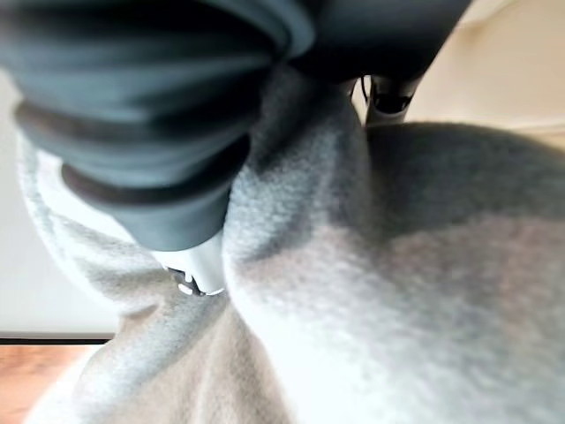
1. Now determine: point (55, 142) or point (370, 170), which is farther from the camera?
point (370, 170)
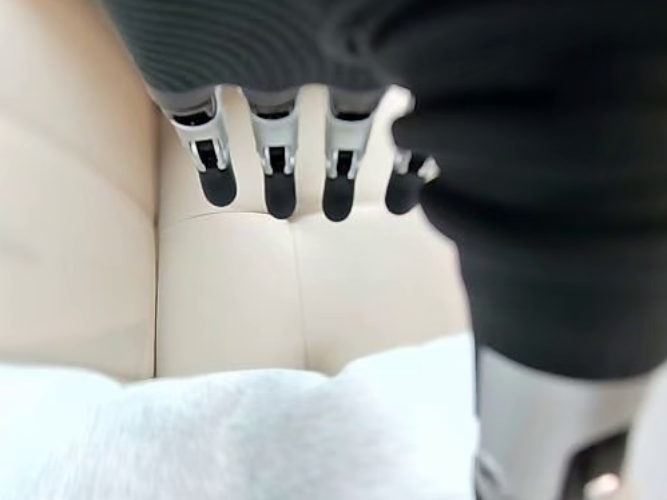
2. Now determine: point (348, 320) or point (242, 28), which is farther from the camera?
point (348, 320)
